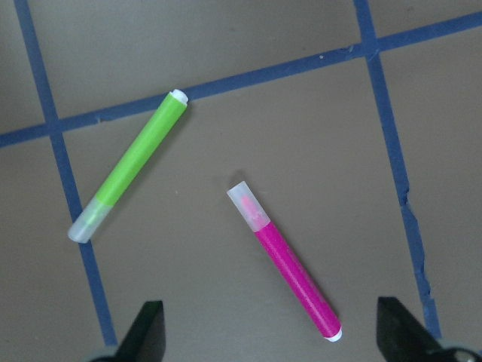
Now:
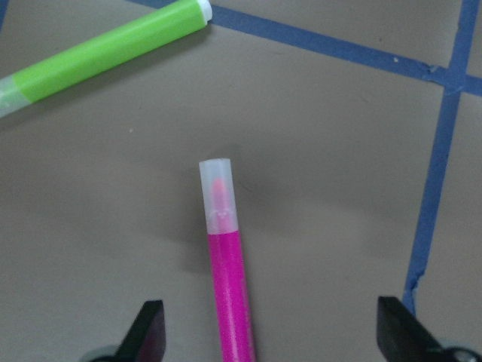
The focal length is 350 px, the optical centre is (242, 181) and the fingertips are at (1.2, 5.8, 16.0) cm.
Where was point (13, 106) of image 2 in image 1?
[105, 213]
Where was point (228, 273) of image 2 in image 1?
[277, 250]
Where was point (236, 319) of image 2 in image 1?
[295, 275]
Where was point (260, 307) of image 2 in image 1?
[309, 260]
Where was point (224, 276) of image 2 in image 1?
[275, 253]
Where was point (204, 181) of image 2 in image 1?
[235, 202]
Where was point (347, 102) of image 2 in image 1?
[302, 105]
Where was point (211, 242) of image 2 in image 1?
[257, 236]
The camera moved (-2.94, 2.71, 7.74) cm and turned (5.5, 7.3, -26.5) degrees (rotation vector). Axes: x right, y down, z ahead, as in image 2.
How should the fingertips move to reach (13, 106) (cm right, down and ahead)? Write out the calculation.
In image 1: (105, 213)
Lens distortion: small
Without the rotation = (105, 213) rotated by (-5.5, -7.3, 26.5) degrees = (43, 169)
Disparity in y = 169 − 106 = 63 px
Pixels from centre = 169 − 181 = -12 px
Depth = (focal length × move down − pixels from centre × move ahead) / disparity = (350 × 2.71 − (-12) × 7.74) / 63 = (948.5 − (-92.88)) / 63 = 1041.38 / 63 = 16.5 cm
Right of the camera = (x − centre x) × depth / focal length = (13 − 242) × 16.5 / 350 = -10.8 cm
Down from the camera = (y − centre y) × depth / focal length = (106 − 181) × 16.5 / 350 = -3.5 cm
Offset = (right, down, depth) − fingertips = (-10.8, -3.5, 16.5) − (1.2, 5.8, 16.0) = (-12.0, -9.3, 0.5) cm
If I closed now, would that point be between the fingertips? no
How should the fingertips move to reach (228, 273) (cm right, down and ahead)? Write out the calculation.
In image 1: (277, 250)
Lens distortion: small
Without the rotation = (277, 250) rotated by (-5.5, -7.3, 26.5) degrees = (191, 283)
Disparity in x = 191 − 228 = -37 px
Pixels from centre = 191 − 242 = -51 px
Depth = (focal length × move right − pixels from centre × move ahead) / disparity = (350 × (-2.94) − (-51) × 7.74) / (-37) = (-1029 − (-394.74)) / (-37) = -634.26 / (-37) = 17.1 cm
Right of the camera = (x − centre x) × depth / focal length = (228 − 242) × 17.1 / 350 = -0.7 cm
Down from the camera = (y − centre y) × depth / focal length = (273 − 181) × 17.1 / 350 = 4.5 cm
Offset = (right, down, depth) − fingertips = (-0.7, 4.5, 17.1) − (1.2, 5.8, 16.0) = (-1.9, -1.3, 1.1) cm
If I closed now, would that point be between the fingertips? maybe
